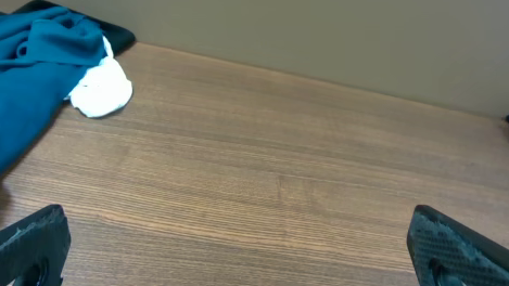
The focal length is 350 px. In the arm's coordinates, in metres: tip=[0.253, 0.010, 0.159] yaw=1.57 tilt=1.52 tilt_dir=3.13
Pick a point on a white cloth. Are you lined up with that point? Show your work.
White cloth: at (102, 92)
Going straight down, the gripper lands: below the picture
Error right in the picture ≈ -0.135 m
Error up in the picture ≈ 0.306 m
Picture right, in the arm's axes = (cos(yaw), sin(yaw)) = (cos(1.57), sin(1.57)) = (0.001, 1.000)
Picture up, in the arm's axes = (-sin(yaw), cos(yaw)) = (-1.000, 0.001)
Move = error right · picture right + error up · picture up = -0.135 · (0.001, 1.000) + 0.306 · (-1.000, 0.001) = (-0.306, -0.135) m
Goal = tip + move = (0.253, 0.010) + (-0.306, -0.135) = (-0.053, -0.125) m
Distance to move = √((-0.306)² + (-0.135)²) = 0.334 m
Lined up (within 0.02 m)? 0.334 ≥ 0.02, so no
